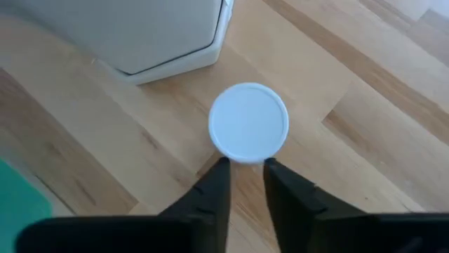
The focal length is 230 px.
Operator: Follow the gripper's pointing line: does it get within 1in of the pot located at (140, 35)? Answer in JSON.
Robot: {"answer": false}
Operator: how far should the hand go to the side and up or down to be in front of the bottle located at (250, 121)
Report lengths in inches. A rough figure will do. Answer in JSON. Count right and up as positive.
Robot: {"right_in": 0, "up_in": 1}
